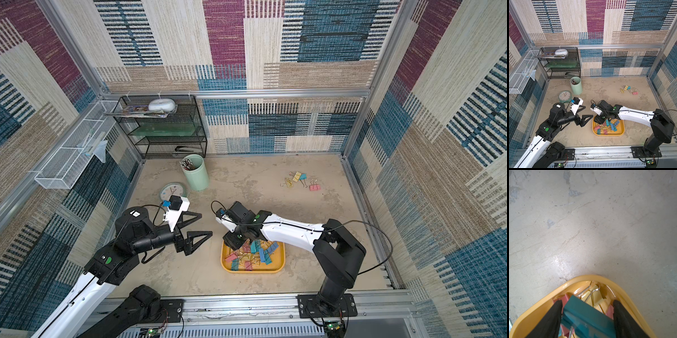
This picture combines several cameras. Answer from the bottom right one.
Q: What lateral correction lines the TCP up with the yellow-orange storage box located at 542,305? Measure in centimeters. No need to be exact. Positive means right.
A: -5
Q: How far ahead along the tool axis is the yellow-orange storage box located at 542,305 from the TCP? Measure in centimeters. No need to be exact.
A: 1
